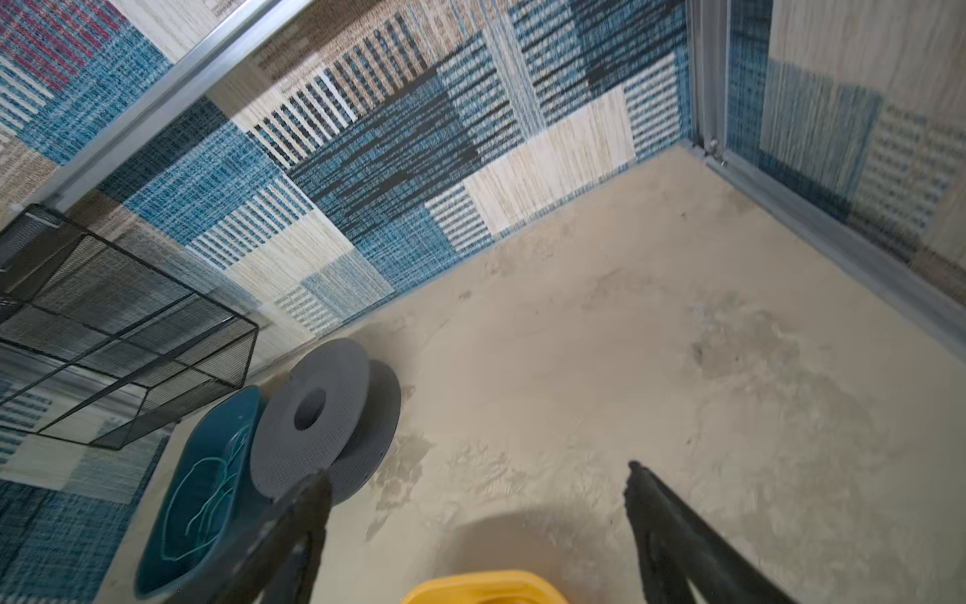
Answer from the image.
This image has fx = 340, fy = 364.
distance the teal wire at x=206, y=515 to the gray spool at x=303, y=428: 24.3 cm
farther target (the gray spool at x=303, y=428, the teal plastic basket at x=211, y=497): the teal plastic basket
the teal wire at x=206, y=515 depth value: 51.9 cm
